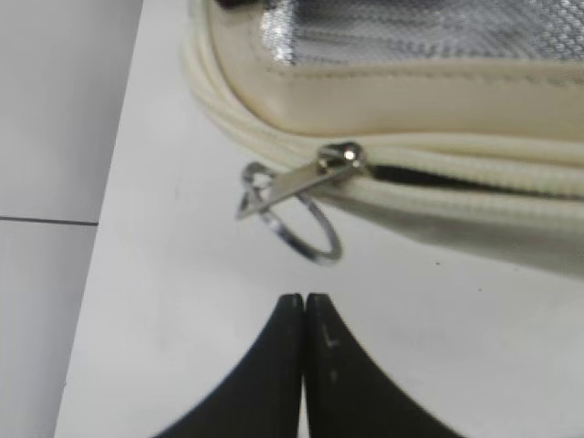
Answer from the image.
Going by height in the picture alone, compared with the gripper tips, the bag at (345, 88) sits higher.
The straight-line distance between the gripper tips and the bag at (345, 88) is 6.6 centimeters.
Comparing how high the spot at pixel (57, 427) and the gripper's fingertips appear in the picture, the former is lower.
